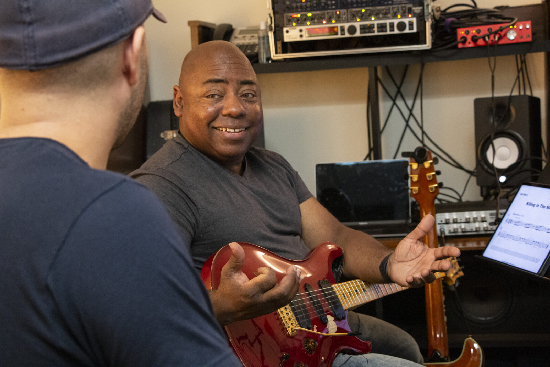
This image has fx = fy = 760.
### Estimate the camera's range to the spot at pixel column 23, row 95. (in meters) Return JSON.
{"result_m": 1.17}

### From where this photo was taken, how far away is the white plastic bottle at column 263, row 44 in meters? Return JSON.
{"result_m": 2.43}

### Let me know the depth of the spot at pixel column 172, row 263. (in meters) Return JSON.
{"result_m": 1.12}

